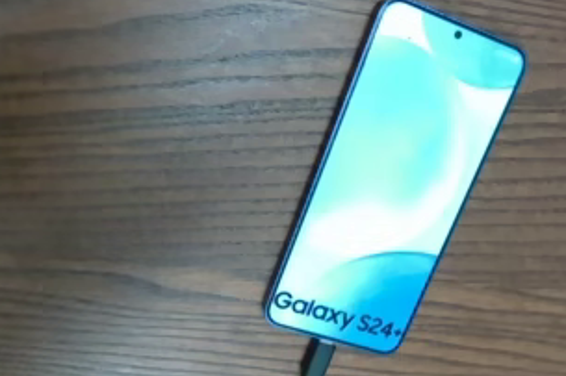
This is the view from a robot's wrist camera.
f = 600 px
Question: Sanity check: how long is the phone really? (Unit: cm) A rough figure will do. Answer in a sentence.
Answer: Judging from the image, the phone is about 16 centimeters long.

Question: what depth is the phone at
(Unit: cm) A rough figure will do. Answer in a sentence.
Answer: The photo places the phone at a depth of 27 centimeters.

